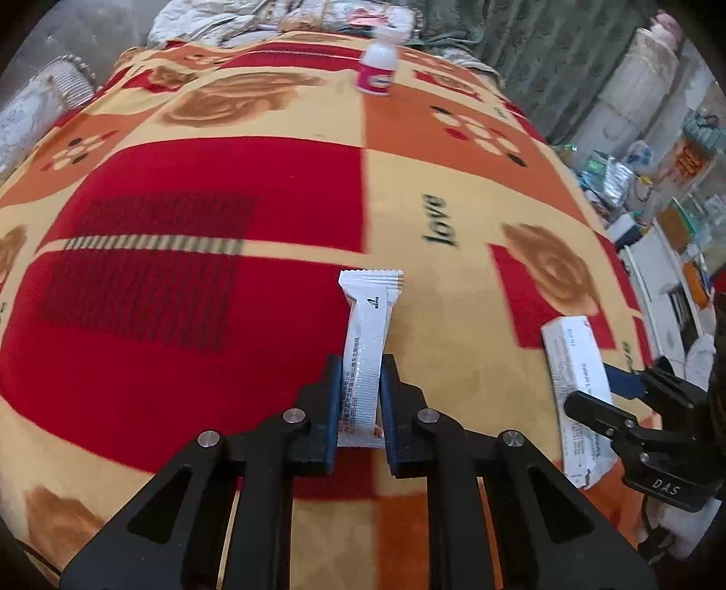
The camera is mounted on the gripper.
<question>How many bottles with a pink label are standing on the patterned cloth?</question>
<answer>One bottle.</answer>
<question>Which one is less deep in the scene, the white snack wrapper located at <370, 336> or the spot at <252, 282>?</question>
<answer>The white snack wrapper located at <370, 336> is the nearer one.</answer>
<question>For the log: distance between the spot at <252, 282> and the white snack wrapper located at <370, 336>? No need to be exact.</question>
<answer>I get 0.08 metres.</answer>
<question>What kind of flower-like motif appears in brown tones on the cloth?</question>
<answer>Large rose-like blooms are printed on the cloth in brown tones.</answer>
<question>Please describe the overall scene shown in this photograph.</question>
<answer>The photograph looks across a broad surface covered by a colourful patterned cloth, with several small packaged items resting on it. Dark gripper jaws extend from the bottom edge towards a slim packet, and another gripper is visible at the right. Pillows or folded fabric and a curtain appear in the background, with a cluttered area along the right side.</answer>
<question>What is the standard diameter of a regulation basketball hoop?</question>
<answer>18 inches, or about 46 centimetres.</answer>
<question>If I'm looking through this camera, how far away is the patterned blanket located at <182, 282>? No need to be exact.</question>
<answer>0.13 metres.</answer>
<question>What distance is the spot at <356, 132> from the camera at? No need to be exact.</question>
<answer>Depth: 0.24 metres.</answer>
